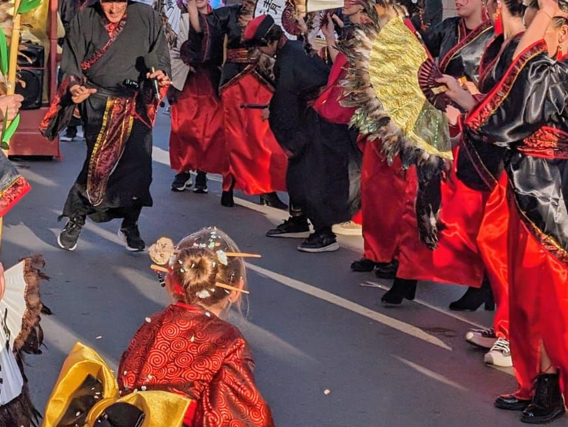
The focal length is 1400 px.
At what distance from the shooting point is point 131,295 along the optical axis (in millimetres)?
8329

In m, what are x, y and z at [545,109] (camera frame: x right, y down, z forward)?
(1.12, -0.45, 6.04)

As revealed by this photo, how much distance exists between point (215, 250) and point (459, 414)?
8.45 ft

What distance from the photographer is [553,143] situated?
6.16m

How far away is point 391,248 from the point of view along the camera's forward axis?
878cm

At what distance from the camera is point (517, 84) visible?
6.04m

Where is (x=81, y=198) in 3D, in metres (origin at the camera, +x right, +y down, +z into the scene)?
(-1.43, -0.11, 9.83)

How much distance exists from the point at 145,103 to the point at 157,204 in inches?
86.5

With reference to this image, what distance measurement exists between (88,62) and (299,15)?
1605mm

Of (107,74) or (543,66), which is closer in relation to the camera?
(543,66)

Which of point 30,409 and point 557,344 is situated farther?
point 557,344

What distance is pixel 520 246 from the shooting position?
20.4 ft

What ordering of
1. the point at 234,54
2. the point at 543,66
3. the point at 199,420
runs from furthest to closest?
the point at 234,54
the point at 543,66
the point at 199,420

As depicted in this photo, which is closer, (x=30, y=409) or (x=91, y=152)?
(x=30, y=409)

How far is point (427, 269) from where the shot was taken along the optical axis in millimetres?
8023

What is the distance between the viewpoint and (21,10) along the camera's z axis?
475 centimetres

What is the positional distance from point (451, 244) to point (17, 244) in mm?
3568

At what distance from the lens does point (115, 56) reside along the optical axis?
999cm

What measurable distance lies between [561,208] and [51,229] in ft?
17.6

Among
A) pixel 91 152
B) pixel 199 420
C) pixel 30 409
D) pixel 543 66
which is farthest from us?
pixel 91 152

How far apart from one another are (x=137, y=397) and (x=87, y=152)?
20.0 ft

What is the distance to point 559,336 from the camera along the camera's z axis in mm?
6036

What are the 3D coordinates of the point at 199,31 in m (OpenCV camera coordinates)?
(-0.76, -1.64, 12.58)
